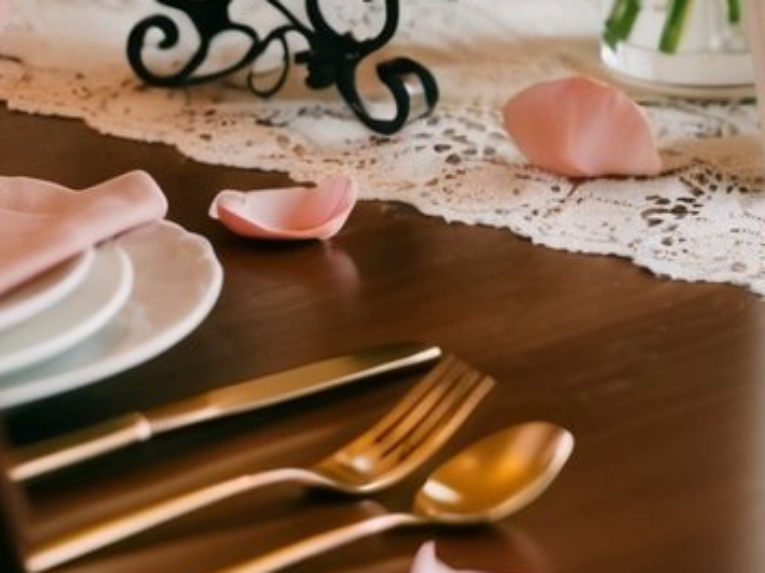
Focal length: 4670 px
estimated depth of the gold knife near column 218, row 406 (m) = 1.50
